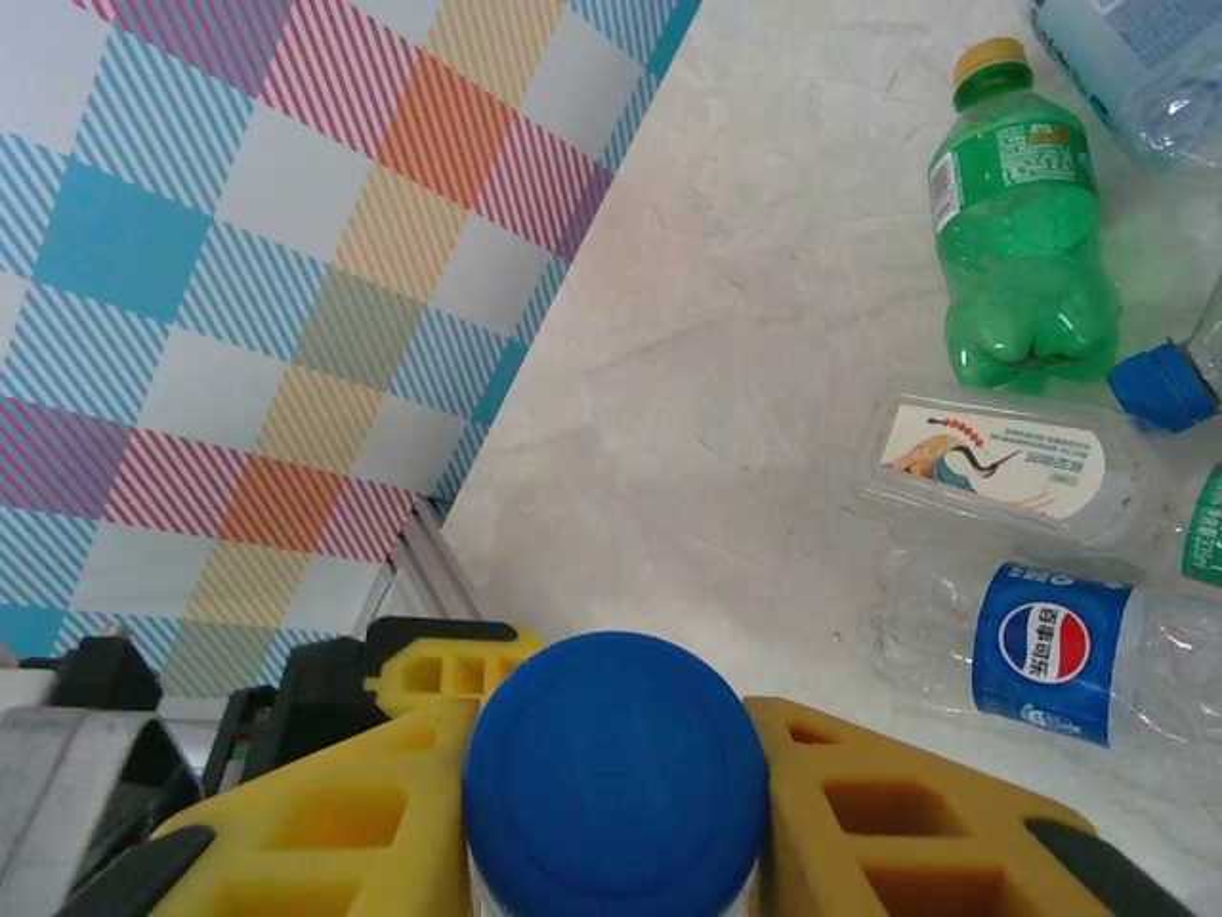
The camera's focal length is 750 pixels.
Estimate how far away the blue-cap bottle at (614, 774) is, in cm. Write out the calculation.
Real span ≈ 2.9 cm
Endpoints: (464, 774), (766, 774)
Apparent span = 766 − 464 = 302 px
Depth = focal length × real span / apparent span = 750 × 2.9 / 302 = 7.2 cm
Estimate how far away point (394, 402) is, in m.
0.67
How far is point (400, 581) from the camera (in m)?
0.71
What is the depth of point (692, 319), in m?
0.50
